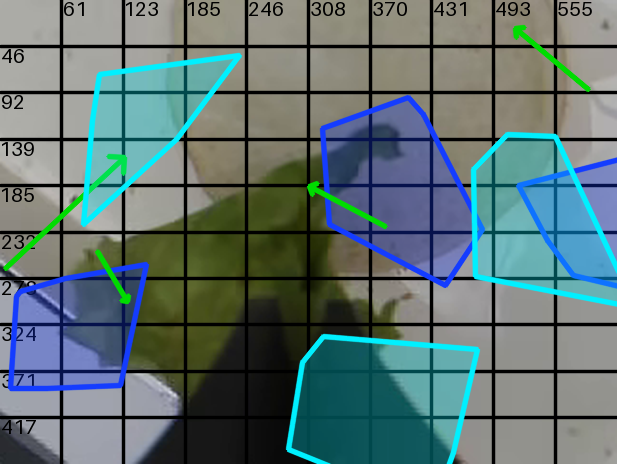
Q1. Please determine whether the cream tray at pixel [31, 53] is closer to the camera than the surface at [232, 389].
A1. no

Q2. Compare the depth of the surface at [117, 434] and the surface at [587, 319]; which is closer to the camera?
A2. the surface at [587, 319]

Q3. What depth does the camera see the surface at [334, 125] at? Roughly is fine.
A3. 9 inches

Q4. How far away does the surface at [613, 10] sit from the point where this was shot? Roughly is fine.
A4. 8 inches

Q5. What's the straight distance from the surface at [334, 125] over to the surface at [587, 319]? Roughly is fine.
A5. 3 inches

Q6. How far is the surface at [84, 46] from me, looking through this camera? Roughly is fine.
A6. 10 inches

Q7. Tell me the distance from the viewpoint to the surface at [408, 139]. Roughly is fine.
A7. 9 inches

